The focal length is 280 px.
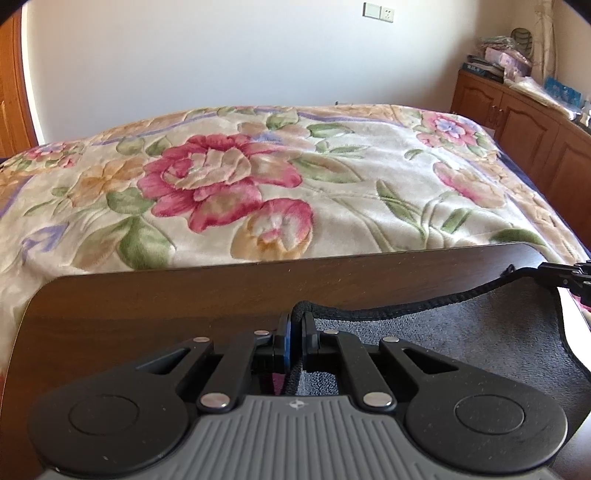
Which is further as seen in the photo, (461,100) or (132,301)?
(461,100)

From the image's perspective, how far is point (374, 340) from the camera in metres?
0.178

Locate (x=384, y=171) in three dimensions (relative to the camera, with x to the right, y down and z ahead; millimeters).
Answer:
(138, -137, 418)

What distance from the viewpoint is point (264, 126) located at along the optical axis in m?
0.511

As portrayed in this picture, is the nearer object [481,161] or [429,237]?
[429,237]

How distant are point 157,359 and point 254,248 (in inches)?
8.39

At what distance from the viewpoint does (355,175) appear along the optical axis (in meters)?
0.408

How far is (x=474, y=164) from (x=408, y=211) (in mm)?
338

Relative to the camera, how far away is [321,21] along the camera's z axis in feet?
3.057

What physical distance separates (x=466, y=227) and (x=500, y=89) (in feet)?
4.055

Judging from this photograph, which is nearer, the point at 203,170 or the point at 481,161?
the point at 203,170

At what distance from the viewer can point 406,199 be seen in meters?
0.363

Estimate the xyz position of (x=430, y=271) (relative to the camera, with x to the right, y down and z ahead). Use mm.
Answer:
(128, 16, 250)

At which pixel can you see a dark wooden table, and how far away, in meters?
(148,307), 0.200 meters

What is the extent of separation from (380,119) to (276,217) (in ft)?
1.453

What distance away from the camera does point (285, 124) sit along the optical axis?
524 millimetres

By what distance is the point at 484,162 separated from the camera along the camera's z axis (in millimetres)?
528

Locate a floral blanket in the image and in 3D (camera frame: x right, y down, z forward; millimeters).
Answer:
(296, 177), at (-5, -113, 387)

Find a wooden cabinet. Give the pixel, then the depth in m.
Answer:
[517, 126], 0.877 m

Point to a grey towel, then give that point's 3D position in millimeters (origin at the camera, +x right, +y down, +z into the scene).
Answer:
(462, 343), at (130, 70, 184)

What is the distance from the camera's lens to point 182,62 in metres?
0.954
